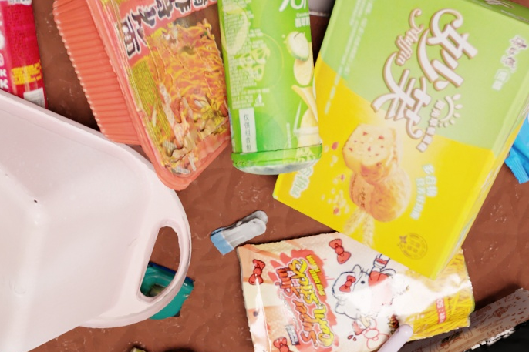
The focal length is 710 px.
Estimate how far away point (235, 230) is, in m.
0.658
